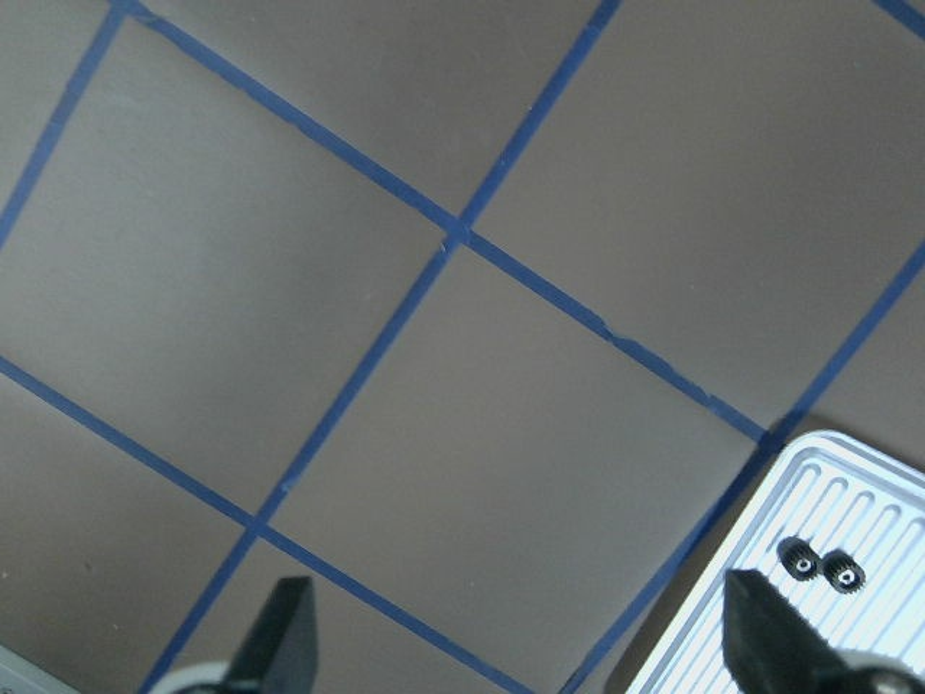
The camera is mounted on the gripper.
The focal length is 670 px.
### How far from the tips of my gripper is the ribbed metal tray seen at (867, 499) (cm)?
32.0 cm

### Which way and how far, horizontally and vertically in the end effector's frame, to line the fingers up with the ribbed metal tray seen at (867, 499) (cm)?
right by 22.1 cm, down by 5.6 cm

